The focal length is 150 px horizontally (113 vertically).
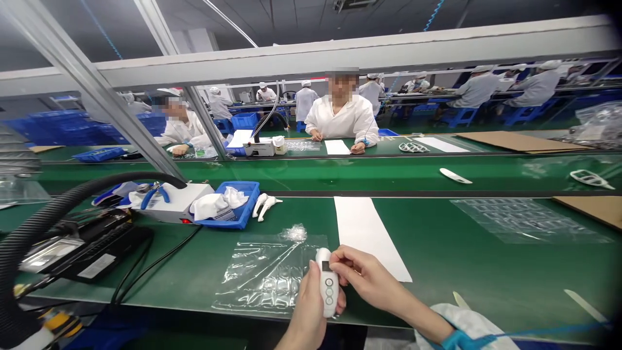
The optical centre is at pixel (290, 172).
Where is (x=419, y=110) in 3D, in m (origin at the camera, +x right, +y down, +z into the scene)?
(3.593, -2.306, 4.218)

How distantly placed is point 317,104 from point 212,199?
3.352 ft

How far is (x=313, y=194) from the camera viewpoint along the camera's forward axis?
551 millimetres

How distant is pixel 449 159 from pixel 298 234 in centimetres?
88.0

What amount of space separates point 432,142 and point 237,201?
3.806 ft

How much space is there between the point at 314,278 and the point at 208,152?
974mm

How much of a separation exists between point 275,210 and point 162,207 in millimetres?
313

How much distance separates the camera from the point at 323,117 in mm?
1011

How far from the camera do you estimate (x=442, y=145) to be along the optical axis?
2.829 feet

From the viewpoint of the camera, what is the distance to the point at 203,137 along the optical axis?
0.993m

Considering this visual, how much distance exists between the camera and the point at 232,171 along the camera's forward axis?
96.1 cm

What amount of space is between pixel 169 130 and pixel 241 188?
1249 mm

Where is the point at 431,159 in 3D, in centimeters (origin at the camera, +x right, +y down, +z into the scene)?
(69.4, -8.8, 74.3)

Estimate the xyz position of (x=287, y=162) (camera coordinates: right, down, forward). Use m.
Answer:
(-0.019, -0.086, 0.967)

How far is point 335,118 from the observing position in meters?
0.993

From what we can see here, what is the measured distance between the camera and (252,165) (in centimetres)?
91.9

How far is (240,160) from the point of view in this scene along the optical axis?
88.5 centimetres

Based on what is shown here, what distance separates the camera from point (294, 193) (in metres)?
0.553
